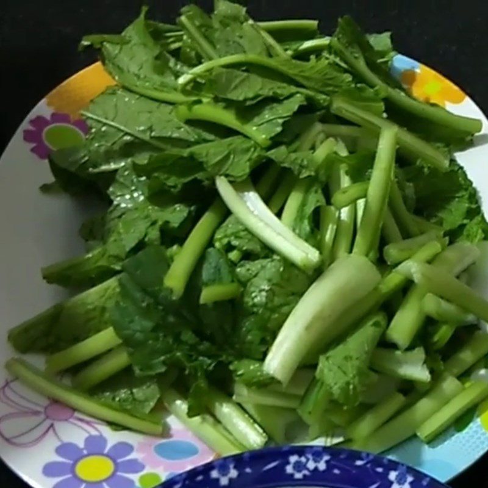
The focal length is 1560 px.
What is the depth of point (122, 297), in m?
0.777
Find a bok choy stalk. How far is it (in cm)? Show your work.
Pixel: (320, 314)
Endpoints: (269, 373), (366, 259)
Span in the image = √((366 - 269)² + (373 - 259)²) = 150 px
Physical span ≈ 7.3 cm
Depth = focal length × physical span / span in the image = 1560 × 7.3 / 150 = 75.9 cm
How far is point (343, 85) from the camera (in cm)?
83.6
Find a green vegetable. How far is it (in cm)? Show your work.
Pixel: (80, 399)
Endpoints: (5, 365), (161, 434)
Span in the image = √((161 - 5)² + (434 - 365)²) = 171 px
Physical span ≈ 8.5 cm
Depth = focal length × physical span / span in the image = 1560 × 8.5 / 171 = 77.5 cm
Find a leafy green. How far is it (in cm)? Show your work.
Pixel: (351, 362)
Endpoints: (332, 398), (380, 313)
Span in the image = √((380 - 332)² + (398 - 313)²) = 98 px
Physical span ≈ 4.7 cm
Depth = focal length × physical span / span in the image = 1560 × 4.7 / 98 = 74.8 cm
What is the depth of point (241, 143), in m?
0.802
